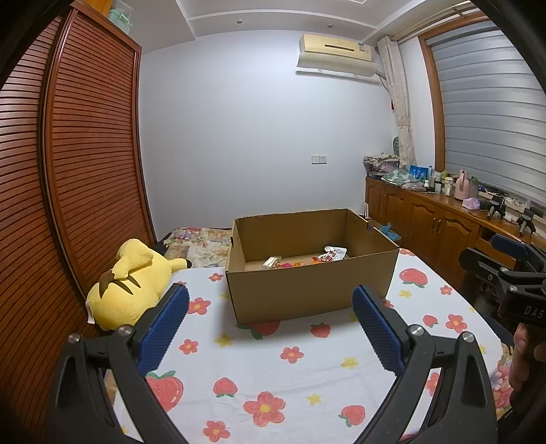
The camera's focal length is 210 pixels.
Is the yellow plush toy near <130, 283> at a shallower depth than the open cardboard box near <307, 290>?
No.
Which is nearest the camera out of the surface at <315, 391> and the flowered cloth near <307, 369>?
surface at <315, 391>
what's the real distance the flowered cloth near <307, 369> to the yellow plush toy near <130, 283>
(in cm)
58.4
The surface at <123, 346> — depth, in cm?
5.4
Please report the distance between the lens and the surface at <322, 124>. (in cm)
197.7
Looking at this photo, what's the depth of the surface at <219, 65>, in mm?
1635
